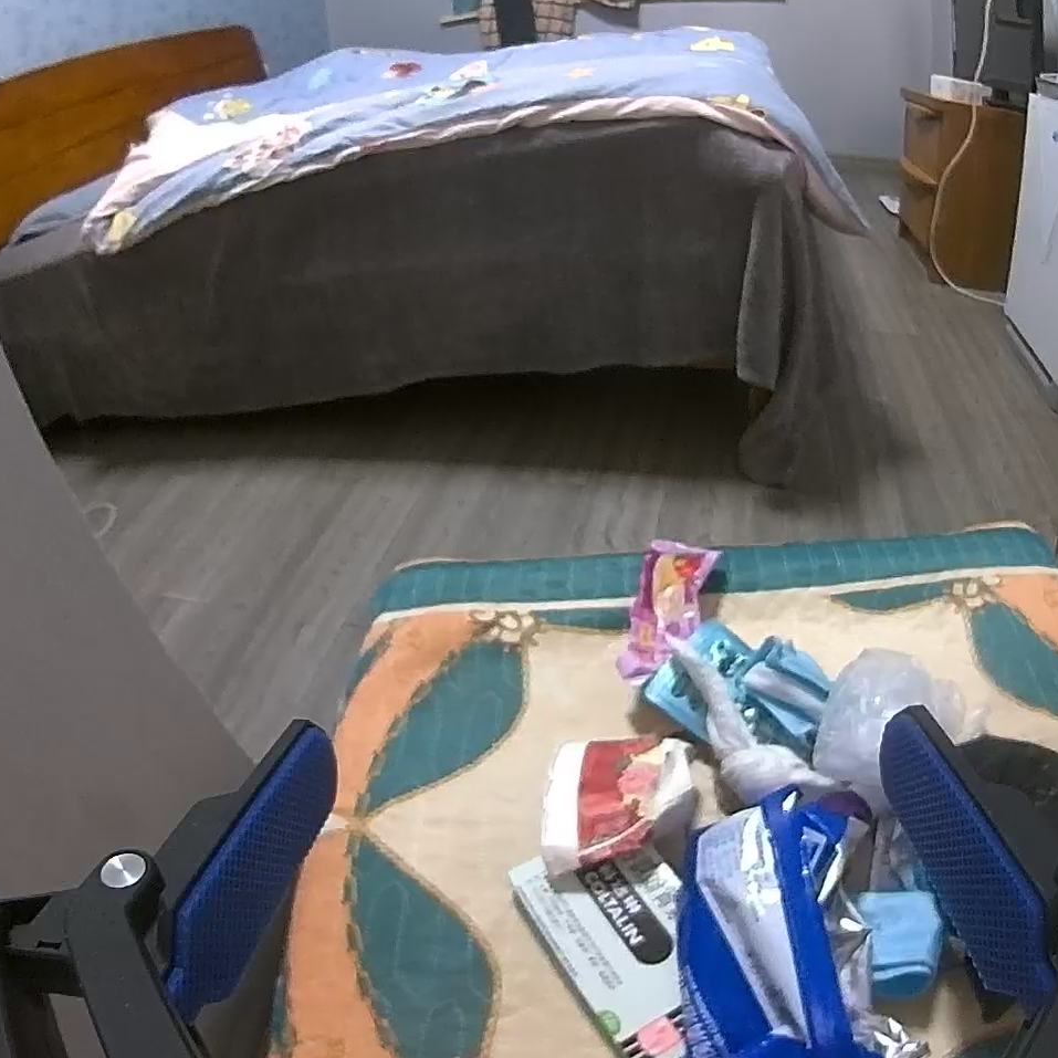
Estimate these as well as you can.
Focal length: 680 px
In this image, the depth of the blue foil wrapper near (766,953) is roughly 229 mm.
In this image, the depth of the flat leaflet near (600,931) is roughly 276 mm.
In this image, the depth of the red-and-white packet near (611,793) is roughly 325 mm.
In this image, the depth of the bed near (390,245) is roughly 886 mm.
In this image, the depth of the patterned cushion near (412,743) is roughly 383 mm.
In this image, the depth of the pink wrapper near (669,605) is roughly 431 mm.
